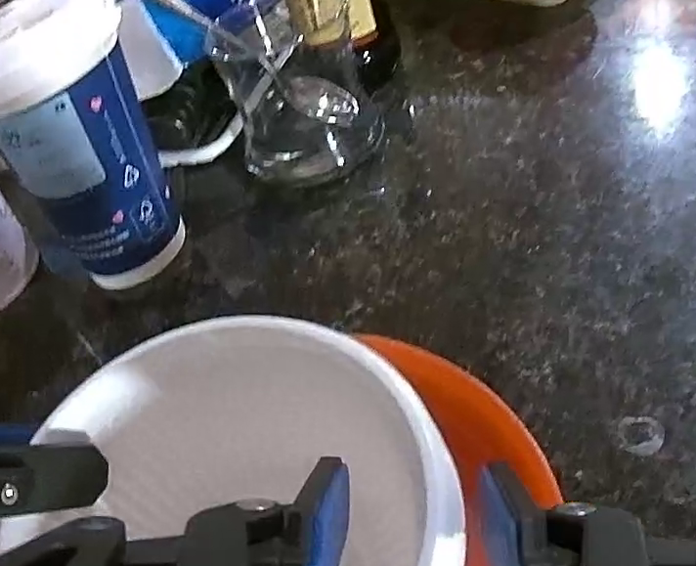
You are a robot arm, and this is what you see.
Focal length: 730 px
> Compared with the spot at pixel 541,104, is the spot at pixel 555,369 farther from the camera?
No
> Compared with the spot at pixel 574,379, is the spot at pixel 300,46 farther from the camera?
Yes
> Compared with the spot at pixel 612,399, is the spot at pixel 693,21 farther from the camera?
Yes
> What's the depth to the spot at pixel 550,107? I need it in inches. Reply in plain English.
I'd estimate 15.5 in.
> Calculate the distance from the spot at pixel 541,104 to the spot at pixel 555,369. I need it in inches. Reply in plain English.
7.4 in or so.
